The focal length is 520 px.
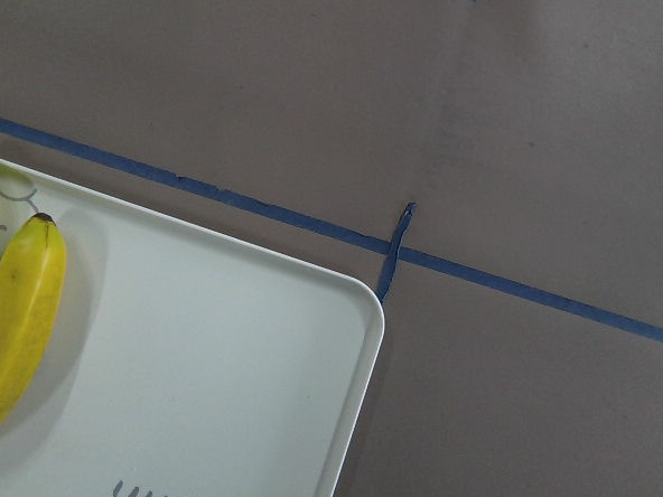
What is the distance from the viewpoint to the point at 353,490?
36.8 centimetres

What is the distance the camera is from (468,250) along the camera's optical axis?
38.8cm

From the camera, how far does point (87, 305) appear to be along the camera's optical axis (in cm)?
36.4

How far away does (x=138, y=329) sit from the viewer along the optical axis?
365 millimetres

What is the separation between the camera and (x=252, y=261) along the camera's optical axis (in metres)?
0.373

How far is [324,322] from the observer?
374 millimetres

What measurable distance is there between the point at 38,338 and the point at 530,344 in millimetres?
342

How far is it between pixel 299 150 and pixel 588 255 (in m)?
0.232

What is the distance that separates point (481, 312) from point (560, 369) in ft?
0.240

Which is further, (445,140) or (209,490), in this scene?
(445,140)

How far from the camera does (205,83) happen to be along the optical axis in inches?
15.09

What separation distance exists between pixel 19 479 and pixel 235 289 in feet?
0.630

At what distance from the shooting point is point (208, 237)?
371 millimetres

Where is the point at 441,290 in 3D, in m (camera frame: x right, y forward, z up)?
(0.081, 0.385, -0.031)

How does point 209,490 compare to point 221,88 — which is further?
point 221,88

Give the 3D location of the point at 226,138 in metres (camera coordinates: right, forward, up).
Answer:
(-0.077, 0.381, 0.081)

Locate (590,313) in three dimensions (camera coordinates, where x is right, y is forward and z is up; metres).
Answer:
(0.195, 0.392, -0.049)

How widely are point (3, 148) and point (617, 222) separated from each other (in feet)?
1.497

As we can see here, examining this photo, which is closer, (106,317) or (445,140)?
(106,317)

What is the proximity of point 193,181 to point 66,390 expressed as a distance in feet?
0.552

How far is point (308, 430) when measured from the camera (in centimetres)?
36.7
